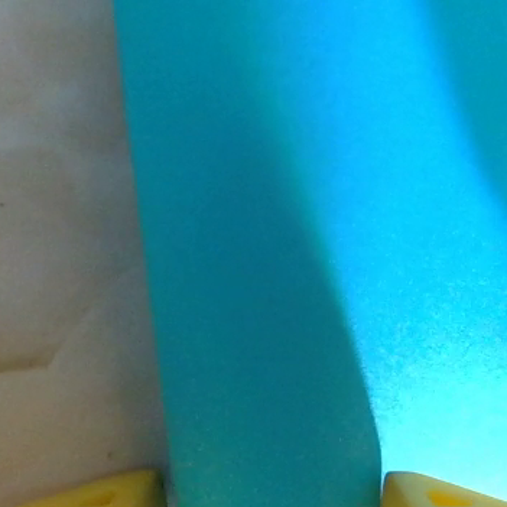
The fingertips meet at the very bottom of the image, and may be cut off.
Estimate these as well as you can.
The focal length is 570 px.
Question: Fingertips: closer than 2 centimeters to the paper at pixel (392, 156)?
Answer: no

